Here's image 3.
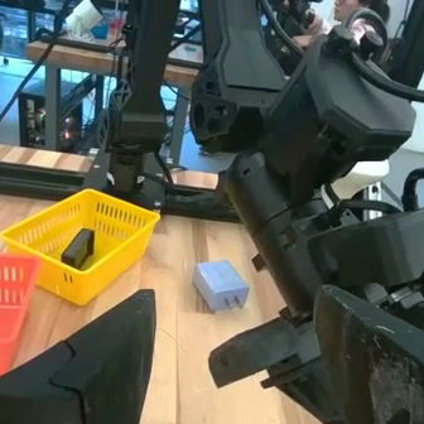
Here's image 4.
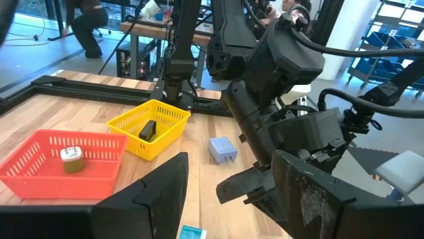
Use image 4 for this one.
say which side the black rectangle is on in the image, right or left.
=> Left.
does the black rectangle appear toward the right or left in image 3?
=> Left.
